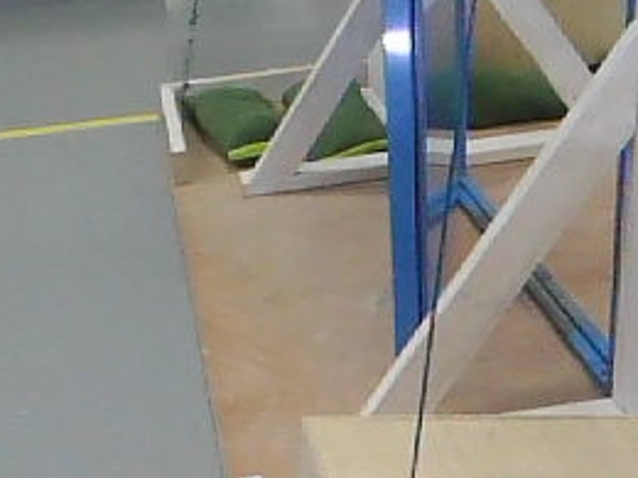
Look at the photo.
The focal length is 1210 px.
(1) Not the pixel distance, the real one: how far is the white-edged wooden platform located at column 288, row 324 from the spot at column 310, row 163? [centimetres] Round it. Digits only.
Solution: 70
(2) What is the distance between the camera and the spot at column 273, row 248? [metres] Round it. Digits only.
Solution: 2.40
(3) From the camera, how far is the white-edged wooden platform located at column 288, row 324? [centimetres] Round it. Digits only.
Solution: 210
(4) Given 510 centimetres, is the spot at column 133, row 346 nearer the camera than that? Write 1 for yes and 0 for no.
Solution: 1
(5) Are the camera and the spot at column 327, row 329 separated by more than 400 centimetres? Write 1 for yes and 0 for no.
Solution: 0
